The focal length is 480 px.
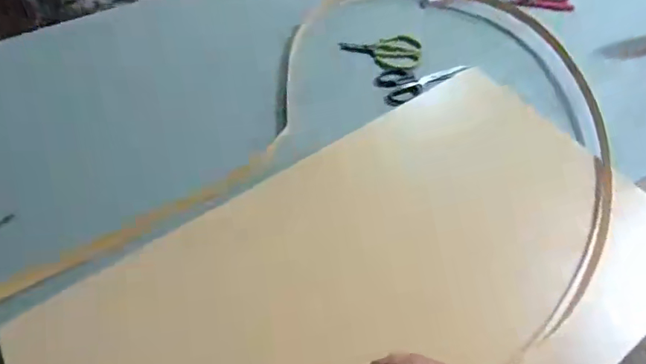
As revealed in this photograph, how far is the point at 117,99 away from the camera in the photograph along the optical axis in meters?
1.47

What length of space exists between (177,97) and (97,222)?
0.49 metres

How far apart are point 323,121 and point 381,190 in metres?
0.29

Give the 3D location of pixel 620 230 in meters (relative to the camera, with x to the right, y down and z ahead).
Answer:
(0.468, 0.076, 0.730)

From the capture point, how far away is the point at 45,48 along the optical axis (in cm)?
123.8

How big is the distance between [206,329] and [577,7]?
4.521 feet

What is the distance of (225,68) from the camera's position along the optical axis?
1.72 metres

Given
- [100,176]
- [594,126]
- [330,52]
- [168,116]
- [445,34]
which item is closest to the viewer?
[594,126]

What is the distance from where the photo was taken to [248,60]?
171.6 centimetres

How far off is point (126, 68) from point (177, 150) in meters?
0.30

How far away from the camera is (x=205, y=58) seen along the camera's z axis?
1.67 metres

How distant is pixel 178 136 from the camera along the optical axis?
5.257 ft

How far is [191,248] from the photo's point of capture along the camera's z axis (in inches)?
23.88

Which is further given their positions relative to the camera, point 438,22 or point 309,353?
point 438,22

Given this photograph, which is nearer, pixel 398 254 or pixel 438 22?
pixel 398 254

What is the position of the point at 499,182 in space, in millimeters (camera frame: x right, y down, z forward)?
(238, 1, 631)

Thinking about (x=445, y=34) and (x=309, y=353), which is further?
(x=445, y=34)

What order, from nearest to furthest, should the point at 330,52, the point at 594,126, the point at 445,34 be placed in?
the point at 594,126 < the point at 330,52 < the point at 445,34

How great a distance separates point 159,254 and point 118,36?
112.7 cm

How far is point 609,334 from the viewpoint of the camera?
71.2 cm

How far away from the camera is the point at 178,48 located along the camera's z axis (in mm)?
1596

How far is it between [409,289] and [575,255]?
0.22m

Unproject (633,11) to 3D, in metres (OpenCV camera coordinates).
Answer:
(0.859, -0.471, 1.276)
